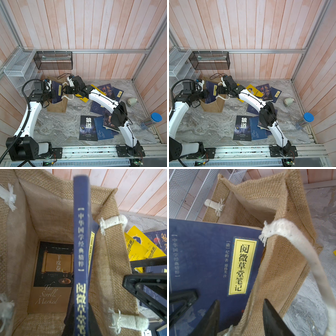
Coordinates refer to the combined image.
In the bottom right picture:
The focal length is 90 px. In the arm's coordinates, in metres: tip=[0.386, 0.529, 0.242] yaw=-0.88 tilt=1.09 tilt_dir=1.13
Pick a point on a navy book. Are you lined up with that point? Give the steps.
Navy book: pixel (200, 255)
Spot straight below the gripper: (295, 303)
Gap right in the image: about -0.037 m
Gap up in the image: about 0.049 m
Image right, in the arm's axes = (cos(yaw), sin(yaw)) = (cos(-0.88), sin(-0.88)) = (0.637, -0.771)
Image up, in the arm's axes = (-sin(yaw), cos(yaw)) = (0.771, 0.637)
Move = gap right * image right + gap up * image up = -0.037 * (0.637, -0.771) + 0.049 * (0.771, 0.637) = (0.014, 0.060) m
Goal = tip + move = (0.386, 0.529) + (0.014, 0.060) = (0.400, 0.589) m
Length of the move = sqrt(0.014^2 + 0.060^2) = 0.062 m
Lined up (within 0.02 m)? 0.062 >= 0.02, so no
